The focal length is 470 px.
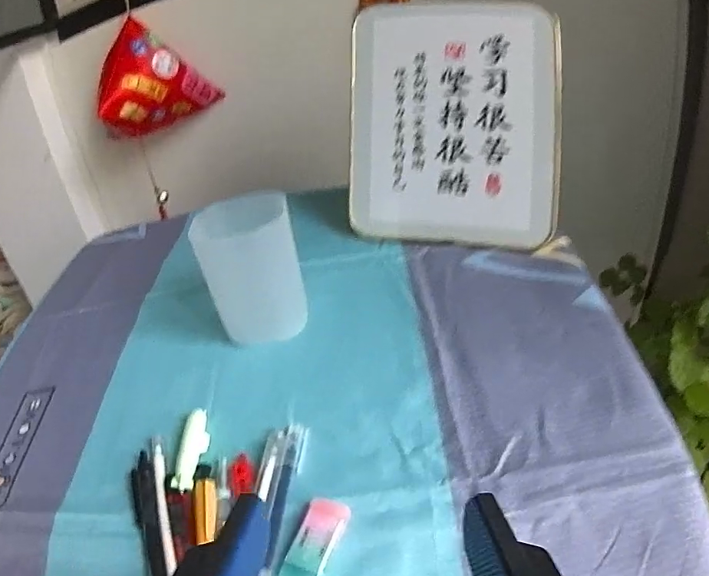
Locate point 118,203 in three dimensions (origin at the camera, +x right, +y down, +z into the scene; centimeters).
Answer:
(-43.5, -17.3, 79.9)

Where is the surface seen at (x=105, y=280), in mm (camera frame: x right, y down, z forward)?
(-278, -19, 480)

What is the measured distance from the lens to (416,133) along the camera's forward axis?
1.374 feet

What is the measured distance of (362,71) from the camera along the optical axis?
423 mm

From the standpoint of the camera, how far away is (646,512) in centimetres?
19.3

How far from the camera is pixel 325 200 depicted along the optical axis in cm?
54.8

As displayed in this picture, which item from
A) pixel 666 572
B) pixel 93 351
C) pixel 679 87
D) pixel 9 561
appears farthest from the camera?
pixel 679 87

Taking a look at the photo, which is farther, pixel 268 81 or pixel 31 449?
pixel 268 81

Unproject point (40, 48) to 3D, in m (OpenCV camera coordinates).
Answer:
(-0.527, -0.444, 0.605)

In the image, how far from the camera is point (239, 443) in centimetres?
27.4

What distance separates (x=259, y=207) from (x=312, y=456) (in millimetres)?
186

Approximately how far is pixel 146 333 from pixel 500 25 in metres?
0.42

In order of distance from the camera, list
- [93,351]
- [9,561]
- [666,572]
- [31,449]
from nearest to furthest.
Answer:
[666,572], [9,561], [31,449], [93,351]

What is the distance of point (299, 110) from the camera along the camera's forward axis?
710mm

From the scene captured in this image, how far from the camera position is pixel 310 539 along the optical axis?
0.20 m

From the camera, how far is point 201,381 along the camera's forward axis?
1.067 ft

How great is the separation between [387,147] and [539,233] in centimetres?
15.9

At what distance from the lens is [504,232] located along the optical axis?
407 millimetres

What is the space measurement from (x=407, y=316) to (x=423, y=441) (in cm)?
11.6

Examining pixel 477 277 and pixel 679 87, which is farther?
pixel 679 87

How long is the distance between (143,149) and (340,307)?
0.57 m

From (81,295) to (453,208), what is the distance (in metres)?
0.40

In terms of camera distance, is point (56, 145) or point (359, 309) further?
point (56, 145)
